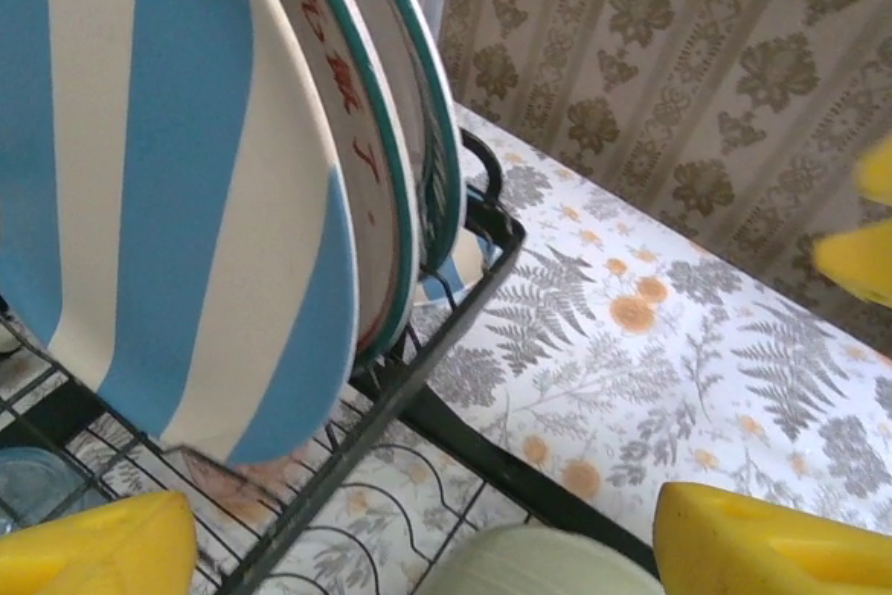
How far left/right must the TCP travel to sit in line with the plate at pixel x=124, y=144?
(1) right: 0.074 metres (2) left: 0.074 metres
2

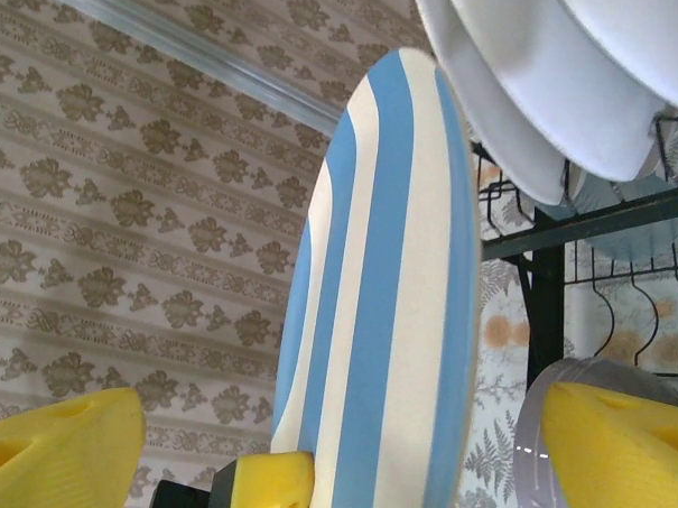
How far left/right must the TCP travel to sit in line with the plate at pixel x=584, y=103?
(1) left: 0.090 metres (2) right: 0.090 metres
2

